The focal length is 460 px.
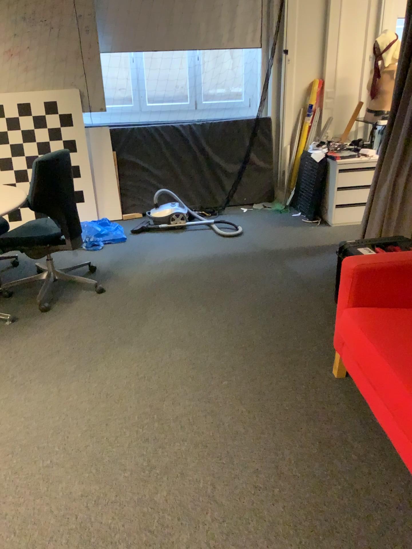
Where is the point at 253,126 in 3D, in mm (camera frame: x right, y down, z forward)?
(512, -1511, 4859)

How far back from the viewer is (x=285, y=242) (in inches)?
156

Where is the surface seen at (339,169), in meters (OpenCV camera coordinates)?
(1.21, -0.90, 4.14)

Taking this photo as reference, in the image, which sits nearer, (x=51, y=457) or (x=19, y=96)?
(x=51, y=457)

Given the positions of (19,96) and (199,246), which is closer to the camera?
(199,246)

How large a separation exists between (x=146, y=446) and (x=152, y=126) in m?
3.61

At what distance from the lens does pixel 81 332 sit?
273 cm

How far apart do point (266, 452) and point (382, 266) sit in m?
0.93

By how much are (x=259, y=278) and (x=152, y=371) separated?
125cm

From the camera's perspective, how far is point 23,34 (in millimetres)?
4109

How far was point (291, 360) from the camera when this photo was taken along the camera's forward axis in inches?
95.0

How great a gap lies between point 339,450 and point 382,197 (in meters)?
2.06

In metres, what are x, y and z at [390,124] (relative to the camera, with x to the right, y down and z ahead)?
(1.27, -0.99, 3.12)

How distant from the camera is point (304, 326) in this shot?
107 inches

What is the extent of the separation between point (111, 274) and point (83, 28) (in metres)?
2.37

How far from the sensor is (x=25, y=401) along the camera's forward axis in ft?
7.13

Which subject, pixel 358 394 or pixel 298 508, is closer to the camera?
pixel 298 508

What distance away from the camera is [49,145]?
4.36 m

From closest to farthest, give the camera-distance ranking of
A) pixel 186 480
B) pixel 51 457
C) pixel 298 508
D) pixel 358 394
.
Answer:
pixel 298 508, pixel 186 480, pixel 51 457, pixel 358 394

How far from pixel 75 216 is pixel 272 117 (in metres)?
2.63

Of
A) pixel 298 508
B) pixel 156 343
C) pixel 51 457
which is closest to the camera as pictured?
pixel 298 508

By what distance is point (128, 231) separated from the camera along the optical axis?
4.25 metres

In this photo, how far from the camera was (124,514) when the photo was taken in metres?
1.62
